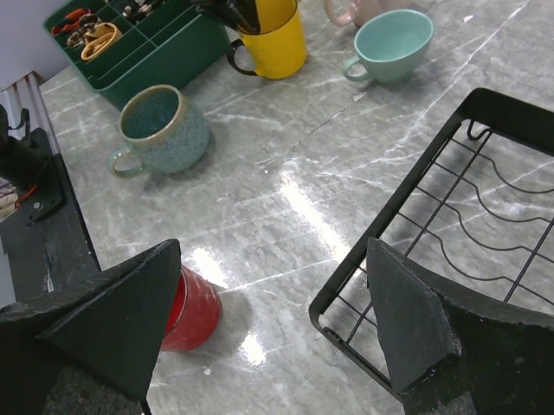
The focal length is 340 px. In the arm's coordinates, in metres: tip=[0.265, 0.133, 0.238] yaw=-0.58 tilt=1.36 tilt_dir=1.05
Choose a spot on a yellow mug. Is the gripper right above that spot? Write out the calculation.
Yellow mug: pixel (278, 51)
Where the gripper would land: (336, 324)
Error right in the picture ~ -0.049 m
Error up in the picture ~ 0.350 m
Picture right, in the arm's axes = (cos(yaw), sin(yaw)) = (cos(-0.58), sin(-0.58)) = (0.836, -0.548)
Picture up, in the arm's axes = (-sin(yaw), cos(yaw)) = (0.548, 0.836)
Move = error right * picture right + error up * picture up = -0.049 * (0.836, -0.548) + 0.350 * (0.548, 0.836) = (0.151, 0.319) m
New position = tip + move = (0.265, 0.133) + (0.151, 0.319) = (0.416, 0.452) m
Distance to move = sqrt(0.151**2 + 0.319**2) = 0.353 m
Lined up (within 0.02 m)? 0.353 >= 0.02, so no
